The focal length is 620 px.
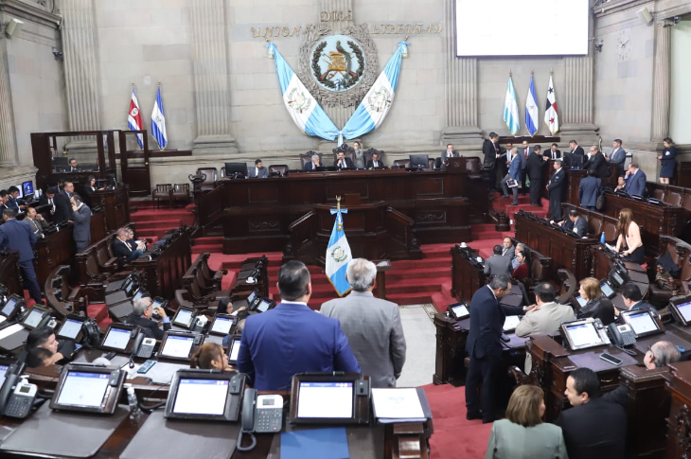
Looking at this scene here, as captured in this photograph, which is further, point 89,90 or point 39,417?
point 89,90

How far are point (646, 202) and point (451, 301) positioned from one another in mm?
3778

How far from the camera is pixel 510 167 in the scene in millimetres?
14344

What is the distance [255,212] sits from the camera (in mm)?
12600

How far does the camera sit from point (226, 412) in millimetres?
3214

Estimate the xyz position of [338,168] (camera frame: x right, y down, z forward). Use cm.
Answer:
(-16, -135, 1385)

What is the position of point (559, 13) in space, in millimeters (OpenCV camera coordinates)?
(5730, -5767, 16425)

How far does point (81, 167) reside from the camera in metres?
15.5

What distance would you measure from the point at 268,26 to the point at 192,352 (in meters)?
12.8

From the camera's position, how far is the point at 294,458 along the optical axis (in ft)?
9.37

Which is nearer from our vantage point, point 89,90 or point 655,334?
point 655,334

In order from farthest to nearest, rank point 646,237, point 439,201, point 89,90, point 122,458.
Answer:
point 89,90, point 439,201, point 646,237, point 122,458

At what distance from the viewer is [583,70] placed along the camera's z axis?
55.5 ft

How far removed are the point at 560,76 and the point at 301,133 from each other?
7320mm

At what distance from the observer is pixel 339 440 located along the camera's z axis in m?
2.94

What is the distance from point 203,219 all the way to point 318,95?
208 inches

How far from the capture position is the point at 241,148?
16.8m

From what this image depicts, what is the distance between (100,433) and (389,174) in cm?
1010

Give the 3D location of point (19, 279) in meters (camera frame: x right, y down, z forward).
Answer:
(-4.68, 0.72, 9.11)

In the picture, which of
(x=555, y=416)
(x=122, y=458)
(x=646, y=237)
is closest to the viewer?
(x=122, y=458)

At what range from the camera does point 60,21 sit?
15910 millimetres

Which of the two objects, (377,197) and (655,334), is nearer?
(655,334)

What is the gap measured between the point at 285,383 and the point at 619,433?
202cm
